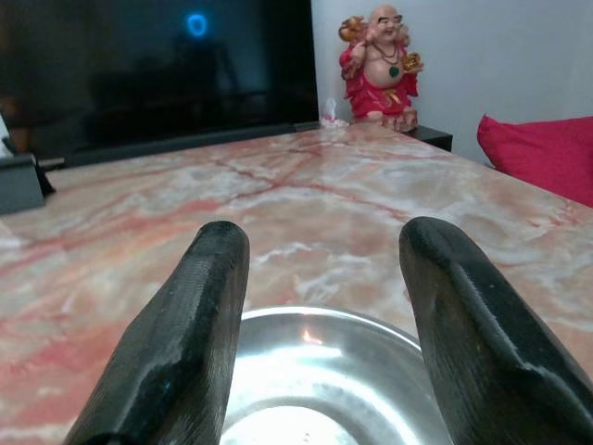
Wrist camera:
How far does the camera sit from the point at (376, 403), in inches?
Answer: 7.6
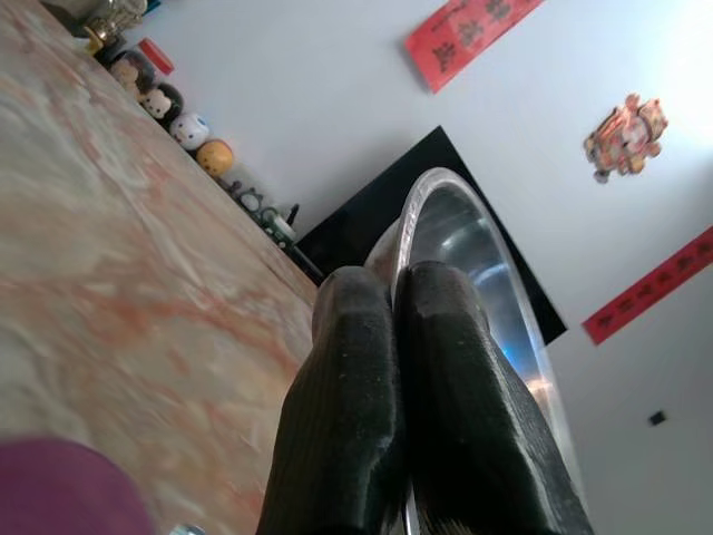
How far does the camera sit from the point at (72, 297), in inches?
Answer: 11.9
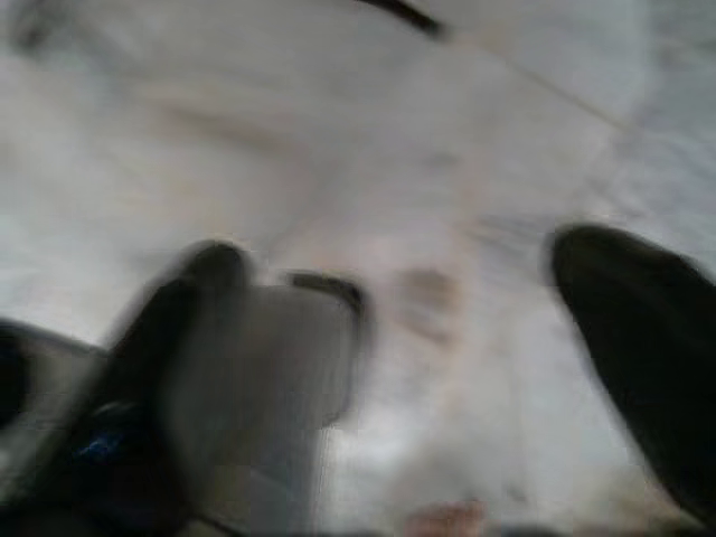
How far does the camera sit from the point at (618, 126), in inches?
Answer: 24.0
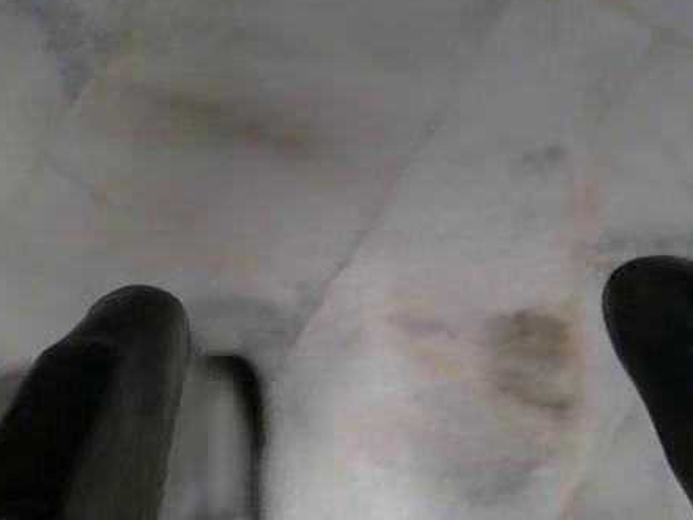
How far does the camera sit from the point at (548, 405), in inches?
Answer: 23.8
